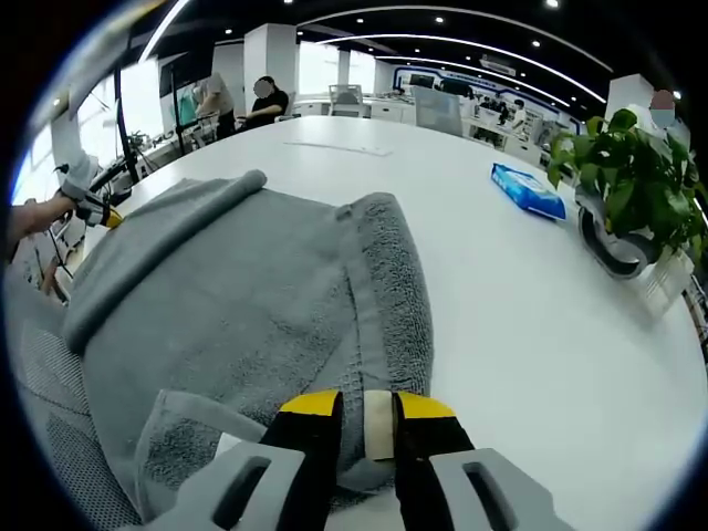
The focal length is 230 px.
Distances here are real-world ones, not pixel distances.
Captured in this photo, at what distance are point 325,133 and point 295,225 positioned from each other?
20.90 inches

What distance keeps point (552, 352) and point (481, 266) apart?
0.345ft

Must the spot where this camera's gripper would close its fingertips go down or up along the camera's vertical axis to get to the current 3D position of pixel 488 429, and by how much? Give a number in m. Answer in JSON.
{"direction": "down", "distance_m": 0.031}

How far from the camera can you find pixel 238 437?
0.08 m

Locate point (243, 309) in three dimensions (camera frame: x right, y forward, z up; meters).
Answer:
(-0.086, 0.153, -0.020)

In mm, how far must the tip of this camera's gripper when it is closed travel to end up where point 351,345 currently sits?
27

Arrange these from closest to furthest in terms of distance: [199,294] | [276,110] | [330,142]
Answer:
[199,294]
[330,142]
[276,110]

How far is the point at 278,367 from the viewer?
0.413 feet

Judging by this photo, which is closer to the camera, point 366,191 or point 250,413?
point 250,413

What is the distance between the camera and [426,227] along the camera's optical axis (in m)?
0.24

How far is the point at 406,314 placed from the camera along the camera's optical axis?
139 mm

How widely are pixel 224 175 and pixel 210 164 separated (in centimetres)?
14.8

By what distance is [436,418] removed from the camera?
0.08m

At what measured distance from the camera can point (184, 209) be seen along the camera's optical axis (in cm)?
26.1

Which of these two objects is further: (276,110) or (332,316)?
(276,110)

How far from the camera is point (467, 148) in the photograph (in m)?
0.61

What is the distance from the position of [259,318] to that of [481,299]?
6.70 inches

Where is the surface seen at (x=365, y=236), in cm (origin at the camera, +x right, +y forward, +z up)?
(0.2, 16.7, 3.3)

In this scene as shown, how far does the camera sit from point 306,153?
16.84 inches

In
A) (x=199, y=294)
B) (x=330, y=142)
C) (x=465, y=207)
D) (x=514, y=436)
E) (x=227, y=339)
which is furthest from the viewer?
(x=330, y=142)

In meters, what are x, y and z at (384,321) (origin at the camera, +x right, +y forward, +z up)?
(0.014, 0.143, -0.025)

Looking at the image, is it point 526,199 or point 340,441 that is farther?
point 526,199

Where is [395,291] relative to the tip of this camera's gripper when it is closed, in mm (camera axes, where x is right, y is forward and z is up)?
(10, 20, 49)

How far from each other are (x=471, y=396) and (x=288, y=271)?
161mm

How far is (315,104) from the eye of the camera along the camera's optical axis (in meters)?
2.15

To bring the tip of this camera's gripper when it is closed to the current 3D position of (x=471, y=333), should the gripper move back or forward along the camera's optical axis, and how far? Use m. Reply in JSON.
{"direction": "forward", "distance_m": 0.022}

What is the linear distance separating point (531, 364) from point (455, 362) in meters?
0.07
